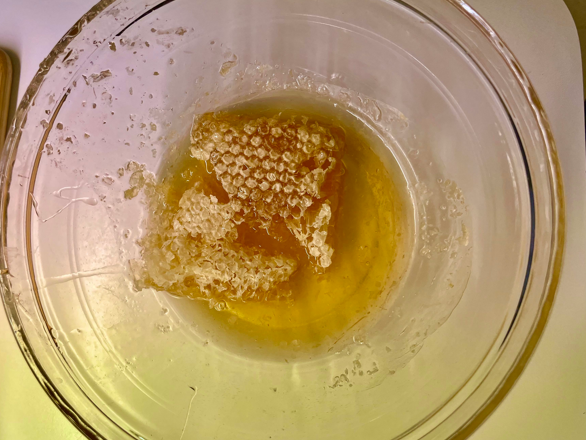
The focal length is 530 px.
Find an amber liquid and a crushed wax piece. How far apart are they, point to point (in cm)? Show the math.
Amber liquid: at (346, 232), depth ≈ 19.5 cm
Crushed wax piece: at (201, 251), depth ≈ 19.3 cm
Gap in the image plane ≈ 5.4 cm
Depth gap = 19.5 - 19.3 = 0.2 cm
Distance = √(gap in the image plane² + depth gap²) = √(5.4² + 0.2²) = 5.4 cm
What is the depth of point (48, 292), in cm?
17.4
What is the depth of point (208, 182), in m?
0.196
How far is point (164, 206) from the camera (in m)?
0.195
